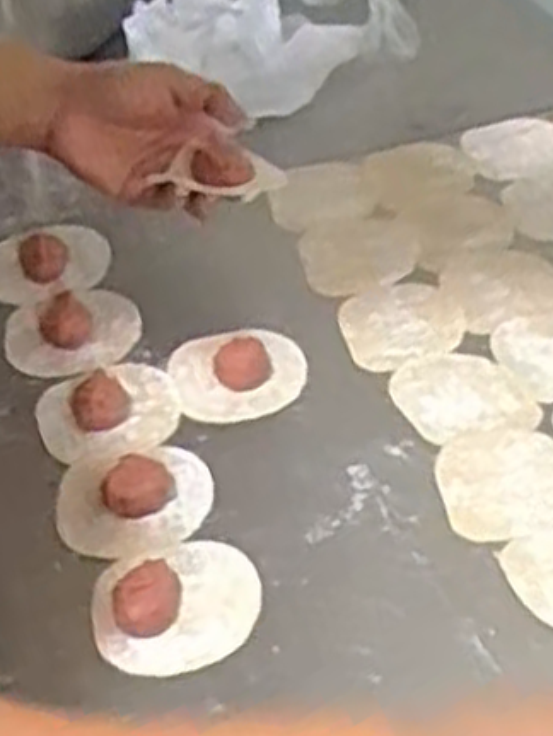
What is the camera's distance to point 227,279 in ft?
2.779

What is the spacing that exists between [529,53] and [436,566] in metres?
0.524

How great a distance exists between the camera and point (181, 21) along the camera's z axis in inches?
34.30

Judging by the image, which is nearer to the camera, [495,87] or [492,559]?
[492,559]

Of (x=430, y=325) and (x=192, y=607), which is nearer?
(x=192, y=607)

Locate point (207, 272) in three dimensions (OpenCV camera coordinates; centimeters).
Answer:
(-4.7, -6.6, 84.4)

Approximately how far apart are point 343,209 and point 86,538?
30.8cm

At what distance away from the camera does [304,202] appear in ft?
2.802

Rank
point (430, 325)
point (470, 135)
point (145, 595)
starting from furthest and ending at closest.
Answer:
point (470, 135), point (430, 325), point (145, 595)

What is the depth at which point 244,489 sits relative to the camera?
0.665 m

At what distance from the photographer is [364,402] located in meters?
0.715

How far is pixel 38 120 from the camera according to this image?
2.311ft

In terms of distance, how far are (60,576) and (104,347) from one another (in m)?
0.169

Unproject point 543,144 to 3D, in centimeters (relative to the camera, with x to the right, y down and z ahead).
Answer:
(19.5, -16.3, 89.7)

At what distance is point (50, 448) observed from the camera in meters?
0.684

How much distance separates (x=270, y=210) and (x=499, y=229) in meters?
0.157

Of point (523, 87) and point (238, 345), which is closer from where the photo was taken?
point (238, 345)

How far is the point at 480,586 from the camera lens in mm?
619

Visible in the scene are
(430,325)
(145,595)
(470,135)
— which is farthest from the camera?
(470,135)

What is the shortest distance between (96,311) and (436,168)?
273mm

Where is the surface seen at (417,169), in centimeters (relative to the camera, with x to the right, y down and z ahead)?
(10.0, -14.1, 87.2)

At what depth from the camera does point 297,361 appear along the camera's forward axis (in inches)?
29.16

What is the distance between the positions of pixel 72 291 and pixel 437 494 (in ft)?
0.906
